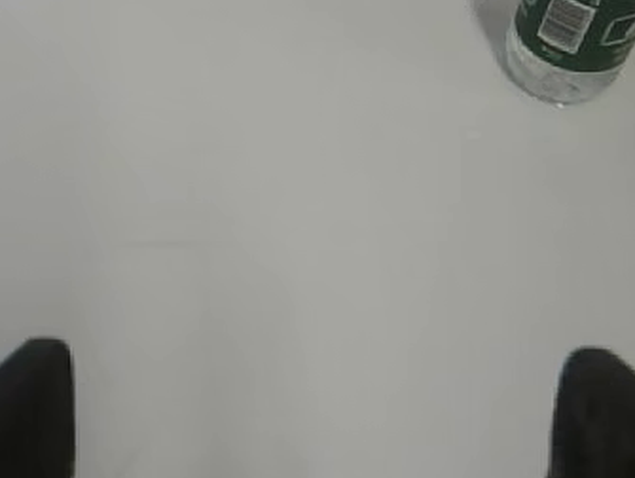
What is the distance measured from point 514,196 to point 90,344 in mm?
205

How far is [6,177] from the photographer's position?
0.42 m

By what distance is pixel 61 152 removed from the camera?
0.43m

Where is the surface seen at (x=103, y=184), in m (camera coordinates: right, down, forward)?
(-0.098, -0.025, 0.424)

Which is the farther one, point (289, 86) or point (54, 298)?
point (289, 86)

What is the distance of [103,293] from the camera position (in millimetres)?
394

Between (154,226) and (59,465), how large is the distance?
11.96 inches

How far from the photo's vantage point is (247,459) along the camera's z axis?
36.1 centimetres

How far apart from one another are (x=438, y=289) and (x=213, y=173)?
11.7cm

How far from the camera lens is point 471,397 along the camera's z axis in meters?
0.38

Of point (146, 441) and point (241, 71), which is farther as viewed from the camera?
point (241, 71)

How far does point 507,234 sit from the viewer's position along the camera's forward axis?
1.412 ft

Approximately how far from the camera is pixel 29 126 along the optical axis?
1.441 ft

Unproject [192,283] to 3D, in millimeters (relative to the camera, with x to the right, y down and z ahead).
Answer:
(-53, 19, 400)

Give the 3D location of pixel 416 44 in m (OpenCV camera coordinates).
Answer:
(0.053, -0.105, 0.495)

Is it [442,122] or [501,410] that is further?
[442,122]

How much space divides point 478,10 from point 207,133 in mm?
177

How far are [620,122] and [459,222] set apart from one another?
11.3cm

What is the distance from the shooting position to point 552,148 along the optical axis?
18.20 inches

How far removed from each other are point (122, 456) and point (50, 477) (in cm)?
25.5

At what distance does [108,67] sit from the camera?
46.5cm
